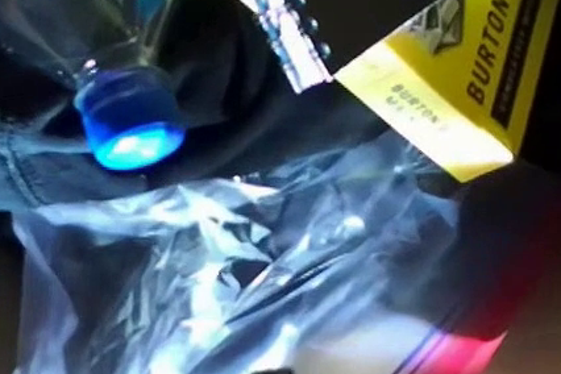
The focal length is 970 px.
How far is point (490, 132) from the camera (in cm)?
38.0
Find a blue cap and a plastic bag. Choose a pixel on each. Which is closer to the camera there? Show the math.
Blue cap: at (127, 104), depth ≈ 31.4 cm
Plastic bag: at (319, 269), depth ≈ 40.7 cm
Comparison: 31.4 < 40.7
Answer: blue cap
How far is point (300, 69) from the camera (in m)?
0.33
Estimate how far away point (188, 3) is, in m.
0.34
